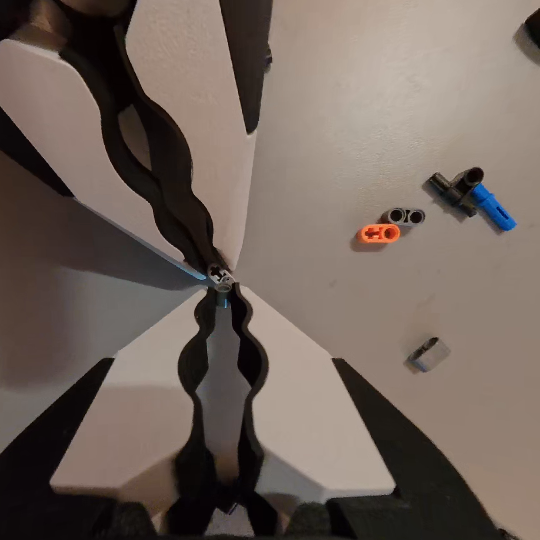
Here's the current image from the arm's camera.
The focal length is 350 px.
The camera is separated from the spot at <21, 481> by 2.1 inches.
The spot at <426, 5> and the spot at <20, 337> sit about 9.1 inches from each other.
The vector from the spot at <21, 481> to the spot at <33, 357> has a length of 5.2 inches.
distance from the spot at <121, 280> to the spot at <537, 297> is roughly 7.4 inches
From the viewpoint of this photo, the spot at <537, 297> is 6.7 inches away.
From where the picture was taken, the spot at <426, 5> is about 6.7 inches away.
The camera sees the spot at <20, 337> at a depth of 6.3 inches.
